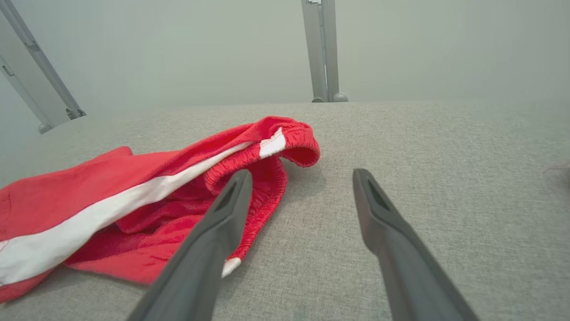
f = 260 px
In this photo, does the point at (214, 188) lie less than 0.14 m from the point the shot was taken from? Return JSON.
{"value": false}
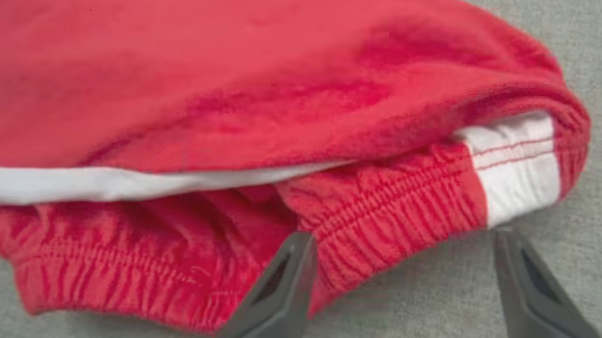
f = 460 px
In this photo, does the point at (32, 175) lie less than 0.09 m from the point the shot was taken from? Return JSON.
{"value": false}
